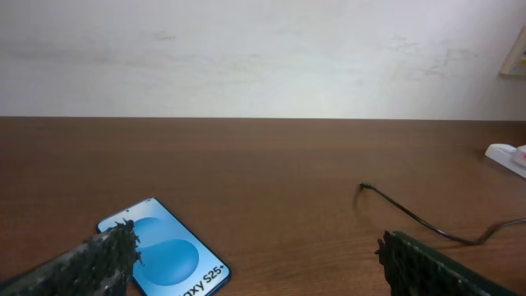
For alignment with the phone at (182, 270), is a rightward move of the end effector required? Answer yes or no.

No

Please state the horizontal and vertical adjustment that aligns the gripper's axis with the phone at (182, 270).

Move the gripper 83 mm to the left and 159 mm down.

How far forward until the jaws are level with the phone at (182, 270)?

About 118 mm along the axis.

